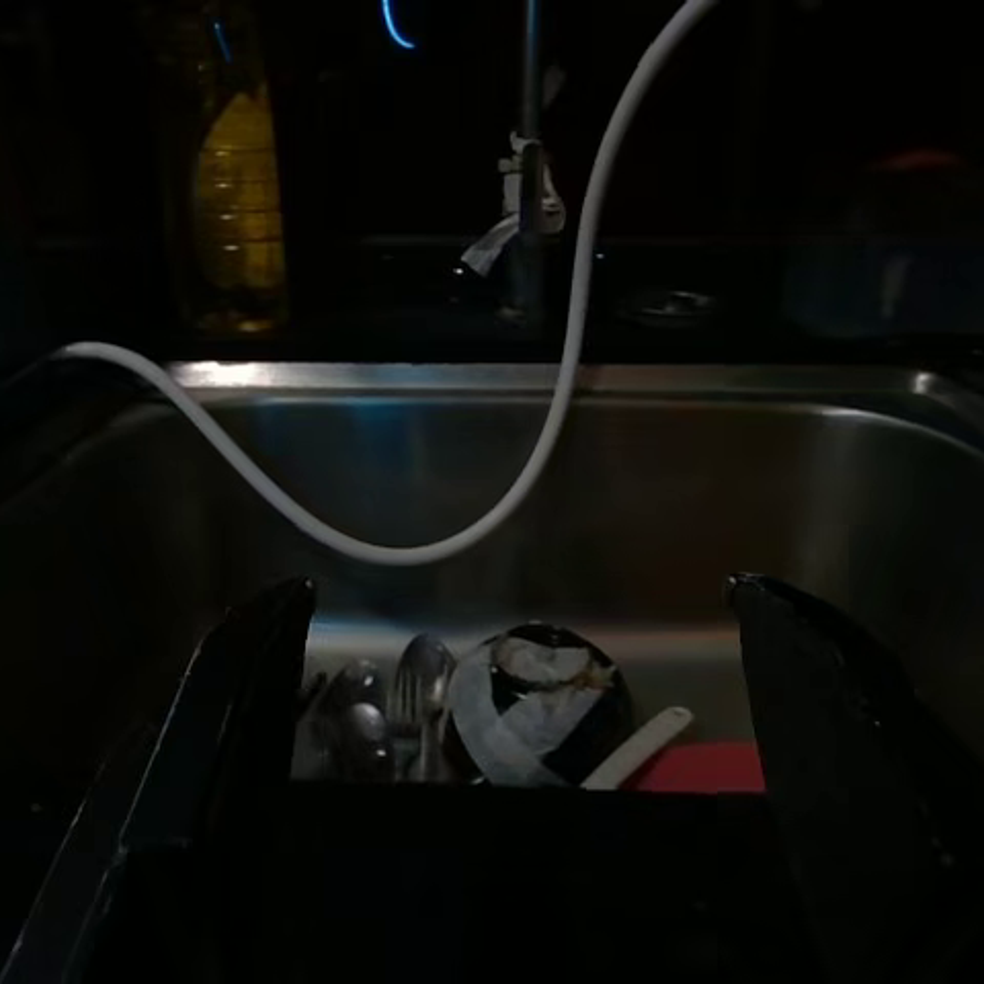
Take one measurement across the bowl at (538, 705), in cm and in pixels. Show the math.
Physical size ≈ 11.5 cm
Edges: (445, 705), (632, 705)
Size in the image = 632 - 445 = 187 px
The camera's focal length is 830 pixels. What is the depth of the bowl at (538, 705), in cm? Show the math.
Depth = focal length * physical size / size in the image = 830 * 11.5 / 187 = 51.0 cm
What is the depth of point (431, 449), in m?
0.550
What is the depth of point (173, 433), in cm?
51.3
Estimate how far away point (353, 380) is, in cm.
54.6
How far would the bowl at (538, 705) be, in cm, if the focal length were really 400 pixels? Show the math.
Depth = focal length * physical size / size in the image = 400 * 11.5 / 187 = 24.6 cm
